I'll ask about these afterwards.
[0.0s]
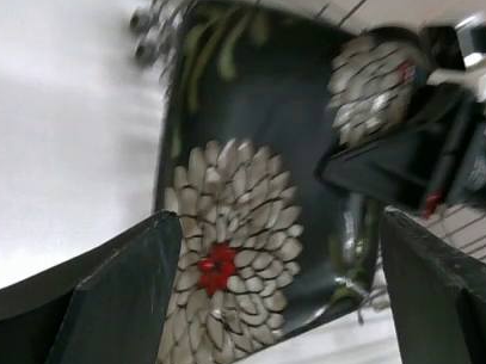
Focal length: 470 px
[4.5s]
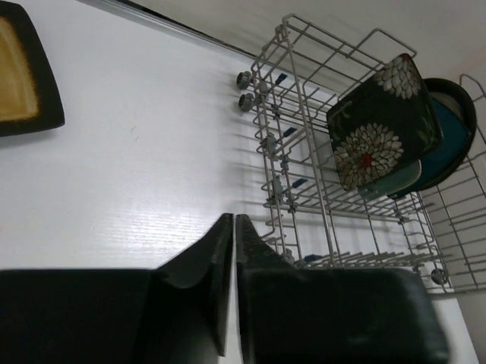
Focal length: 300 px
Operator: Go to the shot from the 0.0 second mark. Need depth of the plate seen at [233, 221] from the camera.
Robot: Approximately 241 millimetres.
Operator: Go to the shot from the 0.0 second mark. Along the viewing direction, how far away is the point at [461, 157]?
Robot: I'd say 311 millimetres.
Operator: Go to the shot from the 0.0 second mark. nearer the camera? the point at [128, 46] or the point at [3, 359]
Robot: The point at [3, 359] is nearer the lens.
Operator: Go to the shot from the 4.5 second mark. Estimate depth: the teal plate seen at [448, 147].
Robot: It's 501 millimetres away.
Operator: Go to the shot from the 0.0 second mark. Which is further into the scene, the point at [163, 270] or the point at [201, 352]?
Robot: The farther one is the point at [201, 352].
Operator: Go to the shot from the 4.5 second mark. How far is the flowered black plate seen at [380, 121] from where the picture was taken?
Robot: Looks like 519 millimetres.
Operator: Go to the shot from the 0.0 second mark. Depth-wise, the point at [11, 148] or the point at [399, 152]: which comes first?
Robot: The point at [399, 152] is the nearer one.
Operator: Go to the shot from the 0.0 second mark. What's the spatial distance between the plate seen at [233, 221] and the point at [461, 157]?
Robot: Around 176 millimetres.
